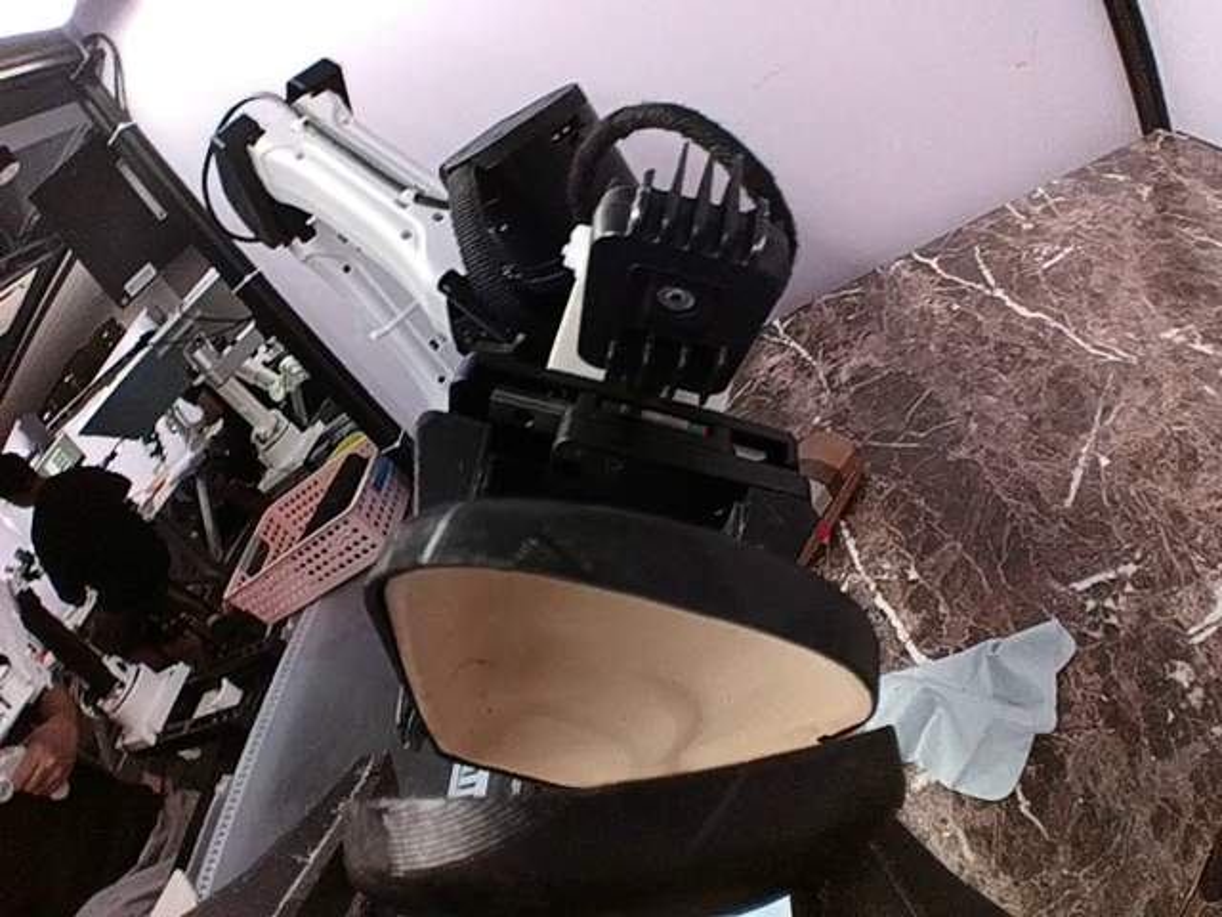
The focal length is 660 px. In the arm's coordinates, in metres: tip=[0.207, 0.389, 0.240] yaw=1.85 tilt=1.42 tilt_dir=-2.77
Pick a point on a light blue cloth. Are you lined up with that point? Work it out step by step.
Light blue cloth: at (969, 711)
Spot straight below the gripper: below the picture
Offset right in the picture ≈ 0.068 m
Offset up in the picture ≈ 0.094 m
Picture right, in the arm's axes = (cos(yaw), sin(yaw)) = (cos(1.85), sin(1.85)) = (-0.276, 0.961)
Picture up, in the arm's axes = (-sin(yaw), cos(yaw)) = (-0.961, -0.276)
Move = offset right * picture right + offset up * picture up = 0.068 * (-0.276, 0.961) + 0.094 * (-0.961, -0.276) = (-0.109, 0.039) m
New position = tip + move = (0.207, 0.389) + (-0.109, 0.039) = (0.098, 0.428) m
Length of the move = sqrt((-0.109)^2 + 0.039^2) = 0.116 m
Lined up (within 0.02 m)? 0.116 >= 0.02, so no
